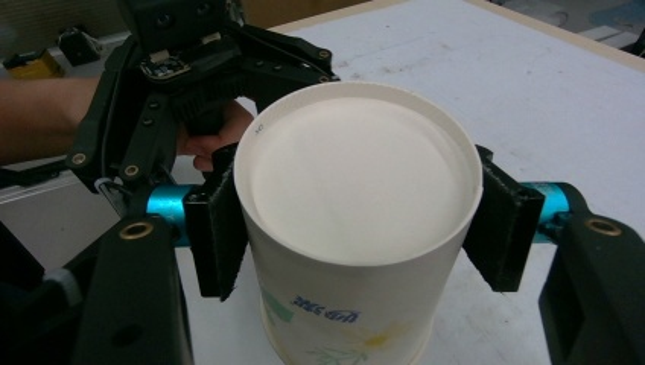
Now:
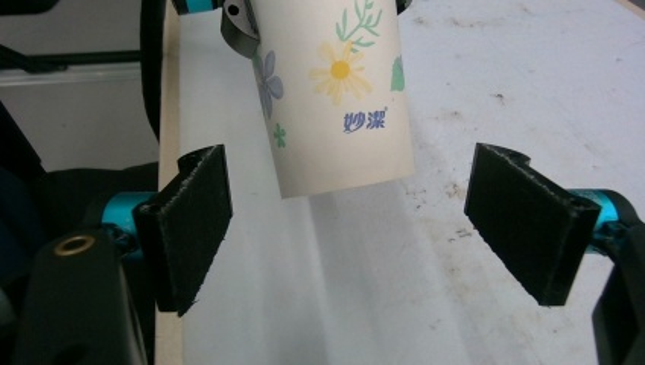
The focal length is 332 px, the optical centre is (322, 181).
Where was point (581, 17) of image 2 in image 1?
[492, 42]
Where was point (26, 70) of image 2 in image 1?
[21, 185]
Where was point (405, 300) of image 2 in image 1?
hidden
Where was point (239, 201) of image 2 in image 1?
hidden
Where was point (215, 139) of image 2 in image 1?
hidden
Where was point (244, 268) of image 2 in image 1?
[234, 326]
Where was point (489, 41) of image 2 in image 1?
[417, 80]
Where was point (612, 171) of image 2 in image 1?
[537, 170]
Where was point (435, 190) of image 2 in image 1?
hidden
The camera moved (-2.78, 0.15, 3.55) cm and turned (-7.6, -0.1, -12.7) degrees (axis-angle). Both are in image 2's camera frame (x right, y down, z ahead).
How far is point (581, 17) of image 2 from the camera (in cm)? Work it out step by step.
In image 1: (492, 42)
Lens distortion: small
Without the rotation = (492, 42) rotated by (7.6, 0.1, 12.7) degrees = (536, 32)
Parallax in x = 536 - 581 = -45 px
Pixels from centre = 536 - 322 = 214 px
Depth = (focal length * move right - pixels from centre * move ahead) / parallax = (332 * (-2.78) - 214 * 3.55) / (-45) = (-922.96 - 759.7) / (-45) = -1682.66 / (-45) = 37.4 cm
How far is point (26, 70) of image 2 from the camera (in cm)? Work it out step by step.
In image 1: (21, 185)
Lens distortion: small
Without the rotation = (21, 185) rotated by (7.6, 0.1, 12.7) degrees = (27, 73)
Parallax in y = 73 - 70 = 3 px, too small to triangulate
Depth ≈ 123.5 cm
